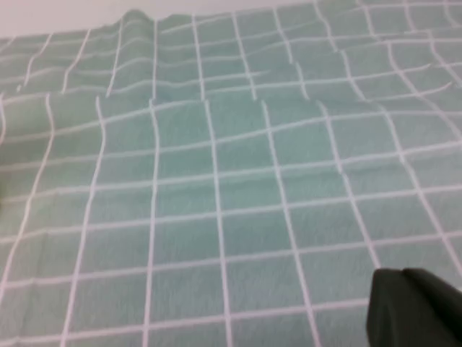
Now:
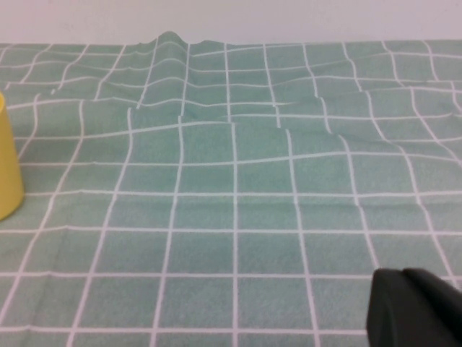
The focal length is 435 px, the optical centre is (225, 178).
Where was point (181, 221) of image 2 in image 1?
[163, 210]
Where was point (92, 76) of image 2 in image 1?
[58, 66]
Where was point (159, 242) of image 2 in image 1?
[142, 235]
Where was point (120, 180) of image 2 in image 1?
[97, 174]
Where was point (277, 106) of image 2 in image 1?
[251, 77]
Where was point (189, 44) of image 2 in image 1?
[156, 20]
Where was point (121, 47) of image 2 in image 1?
[86, 31]
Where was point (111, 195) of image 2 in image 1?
[88, 191]
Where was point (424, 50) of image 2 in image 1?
[399, 1]
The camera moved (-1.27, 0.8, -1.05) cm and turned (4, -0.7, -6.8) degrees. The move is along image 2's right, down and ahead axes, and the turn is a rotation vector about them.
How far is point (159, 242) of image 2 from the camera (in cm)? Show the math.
In image 1: (142, 235)
Lens distortion: small
Corrected for the turn = (142, 235) rotated by (-4, 0.7, 6.8) degrees = (139, 256)
Parallax in x = 139 − 159 = -20 px
Pixels from centre = 139 − 225 = -86 px
Depth = (focal length × move right − pixels from centre × move ahead) ÷ parallax = (435 × (-1.27) − (-86) × (-1.05)) ÷ (-20) = (-552.45 − 90.3) ÷ (-20) = -642.75 ÷ (-20) = 32.1 cm
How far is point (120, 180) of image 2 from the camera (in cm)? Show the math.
In image 1: (97, 174)
Lens distortion: small
Corrected for the turn = (97, 174) rotated by (-4, 0.7, 6.8) degrees = (102, 190)
Parallax in x = 102 − 120 = -18 px
Pixels from centre = 102 − 225 = -123 px
Depth = (focal length × move right − pixels from centre × move ahead) ÷ parallax = (435 × (-1.27) − (-123) × (-1.05)) ÷ (-18) = (-552.45 − 129.15) ÷ (-18) = -681.6 ÷ (-18) = 37.9 cm
